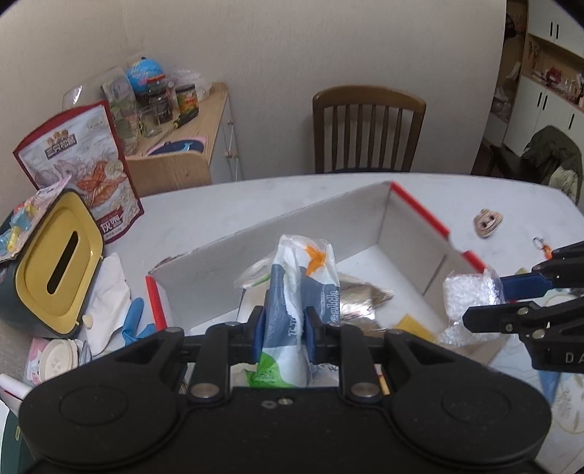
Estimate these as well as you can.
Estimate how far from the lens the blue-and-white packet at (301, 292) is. 15.4 centimeters
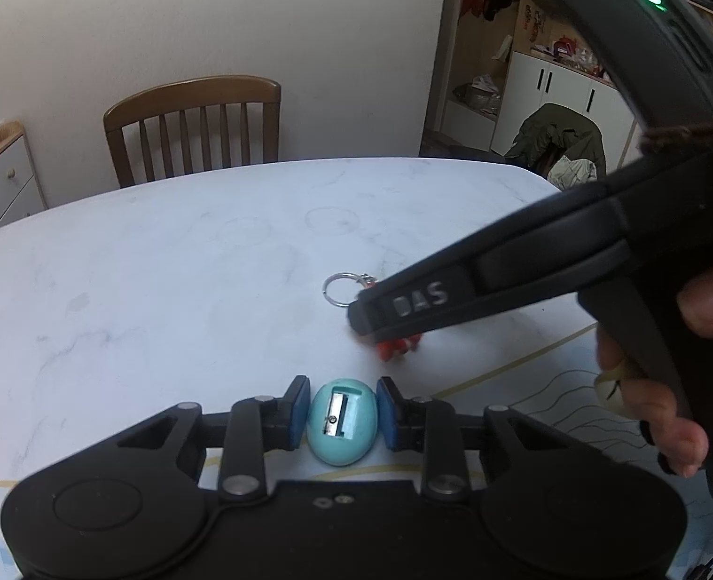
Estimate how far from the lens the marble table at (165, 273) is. 22.6 centimeters
